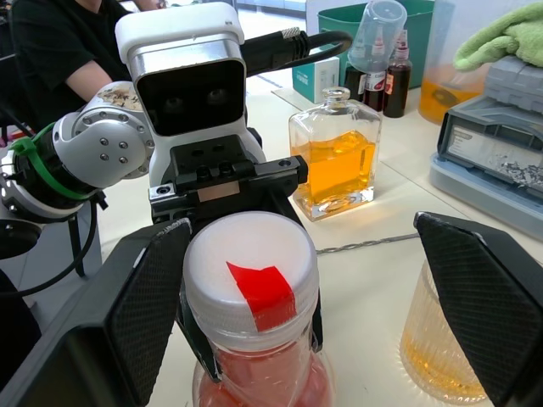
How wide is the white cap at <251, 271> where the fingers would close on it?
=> roughly 36 mm
